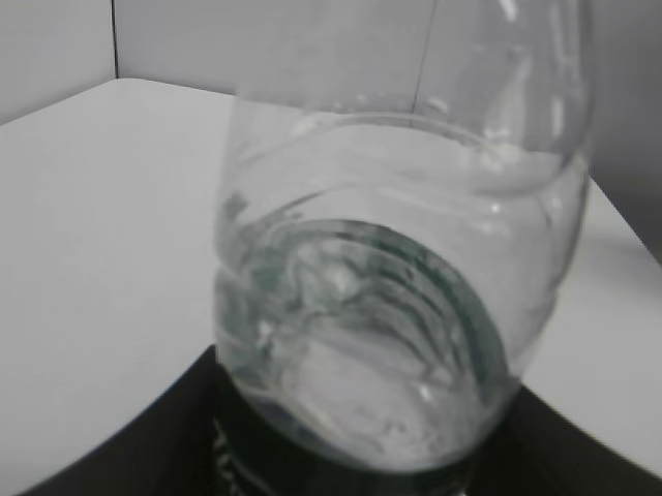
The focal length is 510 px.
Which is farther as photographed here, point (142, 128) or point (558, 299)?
point (142, 128)

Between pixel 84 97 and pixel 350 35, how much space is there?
296 mm

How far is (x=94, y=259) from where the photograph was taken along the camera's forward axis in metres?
0.308

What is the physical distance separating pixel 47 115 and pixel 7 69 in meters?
0.050

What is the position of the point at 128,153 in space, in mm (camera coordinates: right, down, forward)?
(-178, -68, 450)

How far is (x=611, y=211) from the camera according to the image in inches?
18.54

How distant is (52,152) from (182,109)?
6.75 inches

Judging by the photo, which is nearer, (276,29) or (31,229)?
(31,229)

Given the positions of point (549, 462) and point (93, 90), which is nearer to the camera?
point (549, 462)

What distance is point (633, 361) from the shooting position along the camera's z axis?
29.0 centimetres

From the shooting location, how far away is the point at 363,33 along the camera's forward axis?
0.563 metres

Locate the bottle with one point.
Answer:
(398, 259)

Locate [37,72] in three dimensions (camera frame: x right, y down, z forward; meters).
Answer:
(-0.287, -0.155, 0.503)

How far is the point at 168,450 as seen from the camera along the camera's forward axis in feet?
0.251

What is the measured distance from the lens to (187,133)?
0.506 m

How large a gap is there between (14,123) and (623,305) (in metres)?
0.519

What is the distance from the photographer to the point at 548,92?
0.572 metres

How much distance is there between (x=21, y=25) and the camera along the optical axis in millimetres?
471
